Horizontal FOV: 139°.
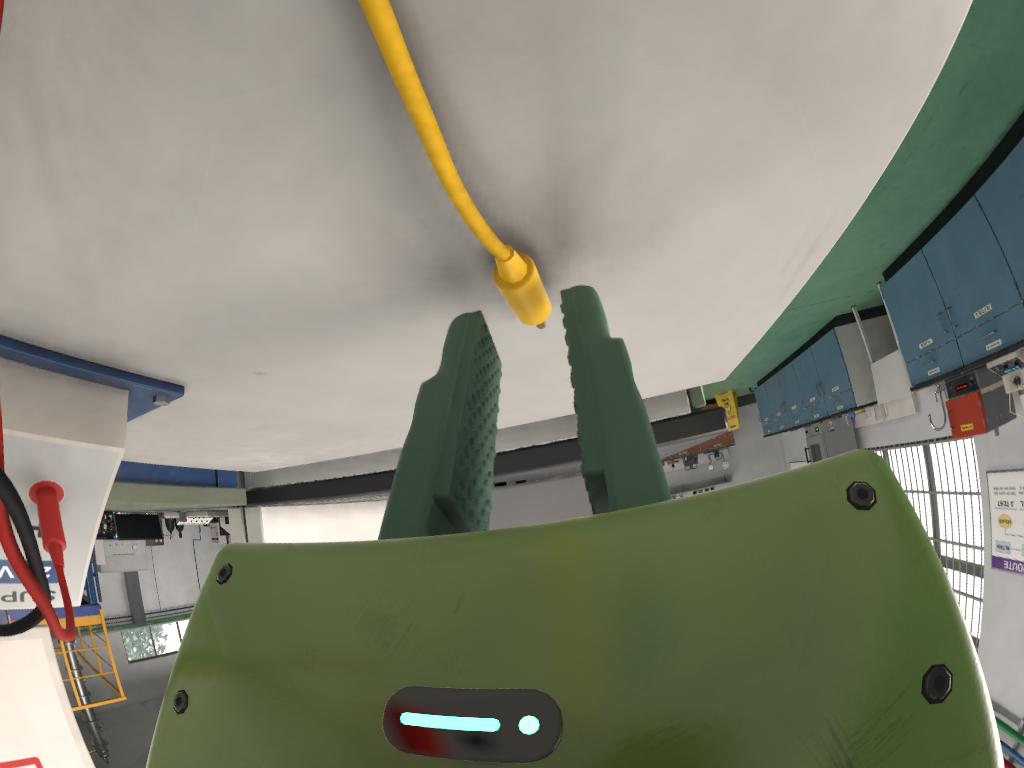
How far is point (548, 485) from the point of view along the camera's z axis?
2.183ft

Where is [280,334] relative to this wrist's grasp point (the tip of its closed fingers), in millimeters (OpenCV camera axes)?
(-95, 7, 1)

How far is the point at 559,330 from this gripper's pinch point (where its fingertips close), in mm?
50

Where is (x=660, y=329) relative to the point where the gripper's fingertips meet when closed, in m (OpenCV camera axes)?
(0.072, -0.002, 0.067)

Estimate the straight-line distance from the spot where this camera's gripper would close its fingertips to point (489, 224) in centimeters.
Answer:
4.2

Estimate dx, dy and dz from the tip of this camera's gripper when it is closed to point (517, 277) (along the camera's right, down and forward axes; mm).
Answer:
(-4, -4, -27)

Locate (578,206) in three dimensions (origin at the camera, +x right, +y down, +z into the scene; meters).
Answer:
(0.018, -0.047, 0.103)

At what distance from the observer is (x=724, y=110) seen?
7.0cm

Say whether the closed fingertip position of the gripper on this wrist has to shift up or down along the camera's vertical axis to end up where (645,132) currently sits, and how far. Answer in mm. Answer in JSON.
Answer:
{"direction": "up", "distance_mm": 29}

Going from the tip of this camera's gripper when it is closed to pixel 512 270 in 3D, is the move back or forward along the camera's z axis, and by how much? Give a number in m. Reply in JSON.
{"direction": "back", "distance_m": 0.031}

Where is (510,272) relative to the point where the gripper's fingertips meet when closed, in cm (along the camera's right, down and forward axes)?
(-0.6, -0.4, -3.0)

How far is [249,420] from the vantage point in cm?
25.9

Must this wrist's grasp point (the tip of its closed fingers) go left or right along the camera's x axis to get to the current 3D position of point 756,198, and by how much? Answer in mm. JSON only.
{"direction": "right", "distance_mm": 67}

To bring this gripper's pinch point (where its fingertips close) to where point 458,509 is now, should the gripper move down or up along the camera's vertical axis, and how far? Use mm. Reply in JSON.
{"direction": "down", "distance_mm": 50}

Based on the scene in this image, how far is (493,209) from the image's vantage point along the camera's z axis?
10.0 centimetres

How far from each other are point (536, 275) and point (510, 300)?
0.012 m

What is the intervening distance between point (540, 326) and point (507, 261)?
0.054 m

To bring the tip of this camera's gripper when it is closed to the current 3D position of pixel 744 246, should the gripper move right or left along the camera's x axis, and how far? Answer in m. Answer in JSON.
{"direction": "right", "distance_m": 0.079}

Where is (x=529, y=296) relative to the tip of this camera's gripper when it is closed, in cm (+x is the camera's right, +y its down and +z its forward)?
(-0.1, 0.0, -2.0)
